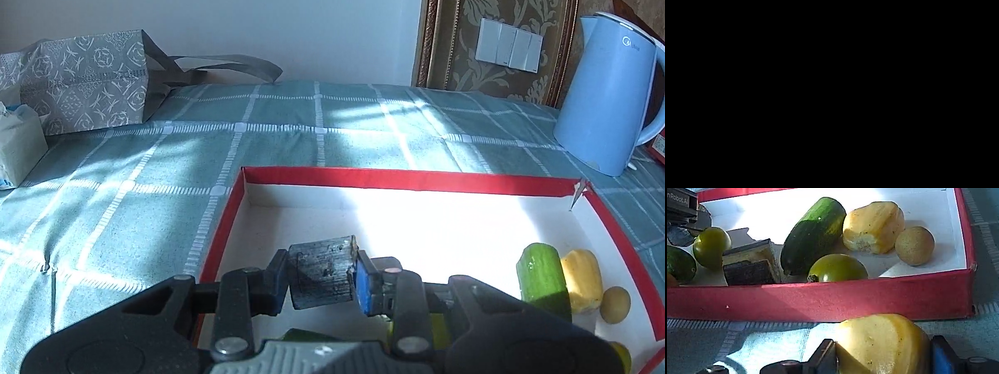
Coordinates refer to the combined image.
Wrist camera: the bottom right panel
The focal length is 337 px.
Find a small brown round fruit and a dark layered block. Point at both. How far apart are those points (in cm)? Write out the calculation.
Small brown round fruit: pixel (914, 245), depth ≈ 22.3 cm
Dark layered block: pixel (750, 262), depth ≈ 21.1 cm
Gap across the image ≈ 11.0 cm
Depth gap = 22.3 − 21.1 = 1.2 cm
Straight-line distance = √(gap across the image² + depth gap²) = √(11.0² + 1.2²) = 11.1 cm
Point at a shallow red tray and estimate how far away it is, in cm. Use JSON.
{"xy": [795, 302], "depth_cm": 18.7}
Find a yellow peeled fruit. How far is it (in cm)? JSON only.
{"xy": [883, 357], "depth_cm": 12.6}
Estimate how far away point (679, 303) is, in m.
0.199
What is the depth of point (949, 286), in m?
0.173
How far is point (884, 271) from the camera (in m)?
0.236
